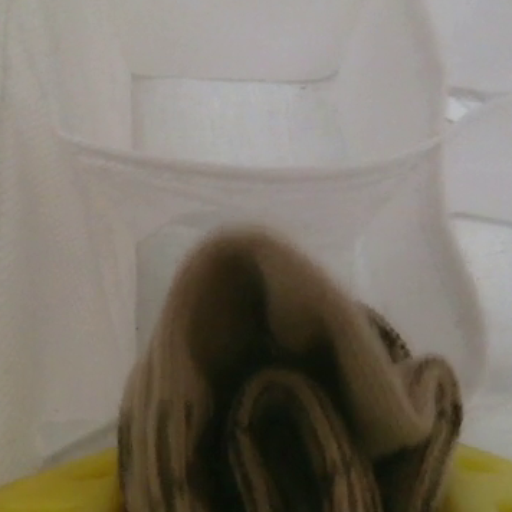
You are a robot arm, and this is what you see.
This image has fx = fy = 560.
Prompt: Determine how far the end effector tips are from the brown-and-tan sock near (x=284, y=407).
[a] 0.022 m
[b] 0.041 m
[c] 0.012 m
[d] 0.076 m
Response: a

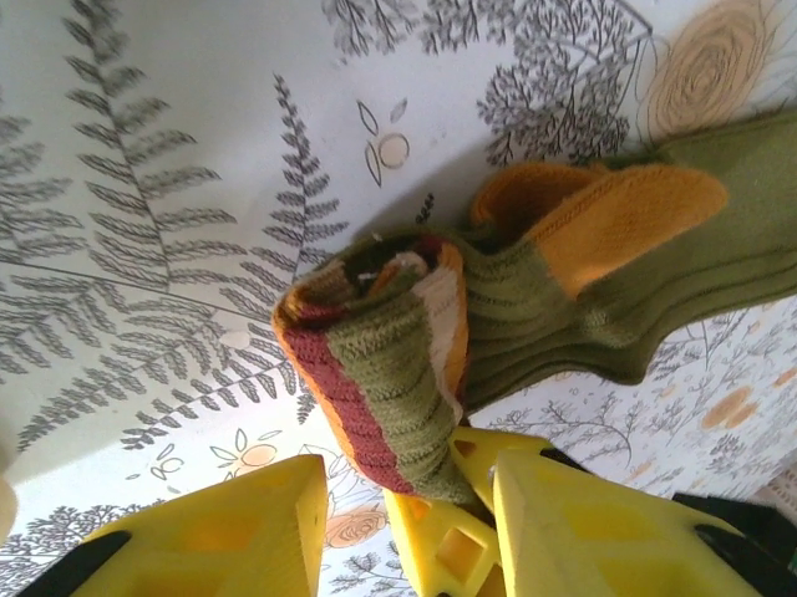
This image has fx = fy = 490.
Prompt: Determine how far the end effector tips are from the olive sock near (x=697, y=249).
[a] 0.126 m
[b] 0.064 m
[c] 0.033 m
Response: a

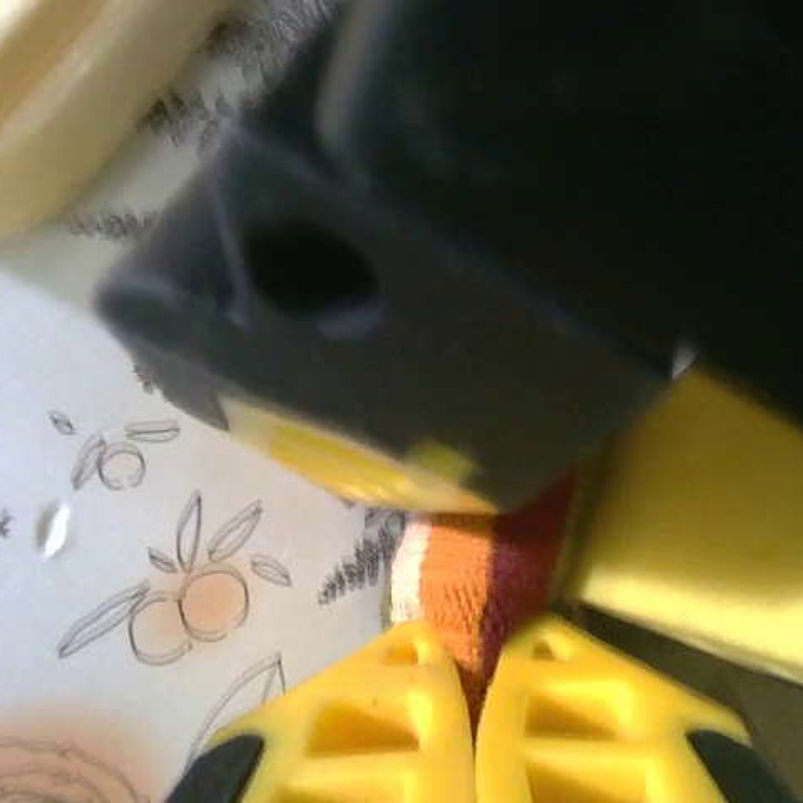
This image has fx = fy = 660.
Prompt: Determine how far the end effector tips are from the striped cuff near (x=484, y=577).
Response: 0.016 m

